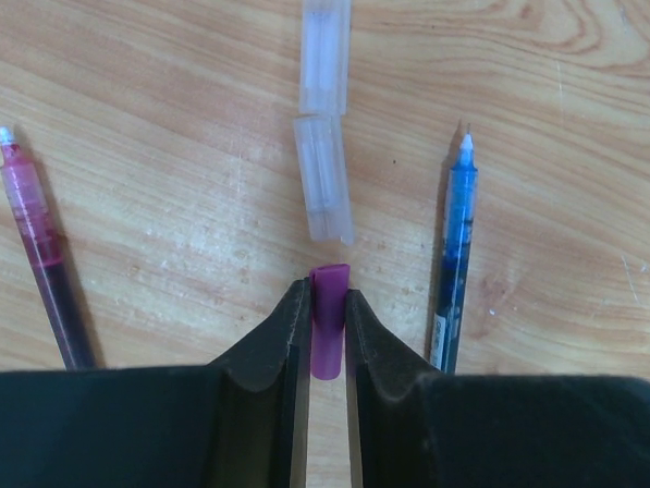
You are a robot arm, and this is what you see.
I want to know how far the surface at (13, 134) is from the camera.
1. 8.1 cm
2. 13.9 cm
2.
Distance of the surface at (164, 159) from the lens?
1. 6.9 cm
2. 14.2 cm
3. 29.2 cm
2.
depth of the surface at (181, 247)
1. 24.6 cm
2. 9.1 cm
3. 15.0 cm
3.
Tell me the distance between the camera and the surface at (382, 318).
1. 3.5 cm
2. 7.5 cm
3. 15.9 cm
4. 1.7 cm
3.
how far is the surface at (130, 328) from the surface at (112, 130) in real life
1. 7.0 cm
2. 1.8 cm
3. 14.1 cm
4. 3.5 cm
1.
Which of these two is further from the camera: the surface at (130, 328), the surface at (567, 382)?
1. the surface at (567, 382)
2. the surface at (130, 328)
2.
